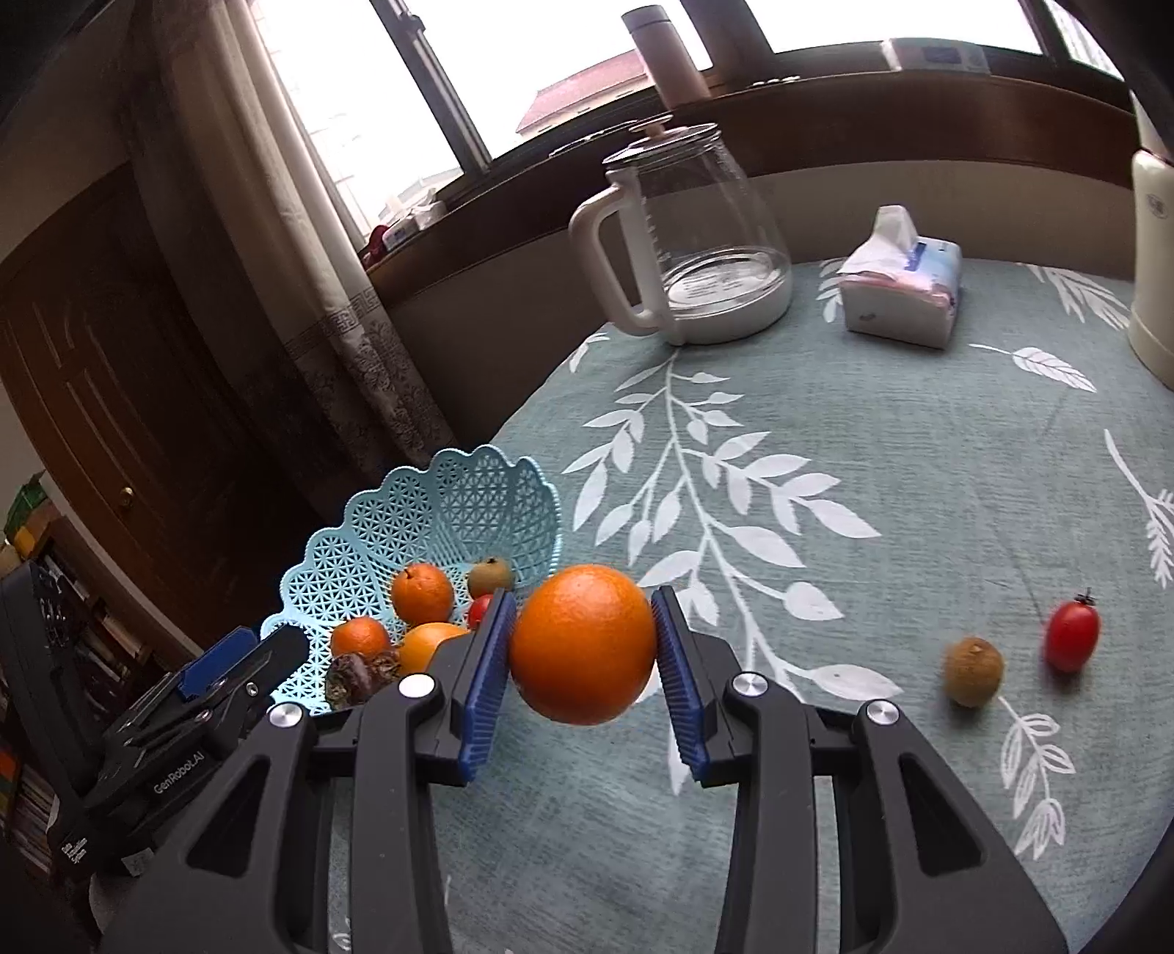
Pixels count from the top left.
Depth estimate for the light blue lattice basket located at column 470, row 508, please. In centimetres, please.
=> 30.6 centimetres
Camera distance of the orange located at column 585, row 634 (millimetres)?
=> 98 millimetres
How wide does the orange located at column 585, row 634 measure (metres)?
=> 0.034 metres
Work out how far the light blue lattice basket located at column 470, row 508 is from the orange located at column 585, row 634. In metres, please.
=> 0.223 metres
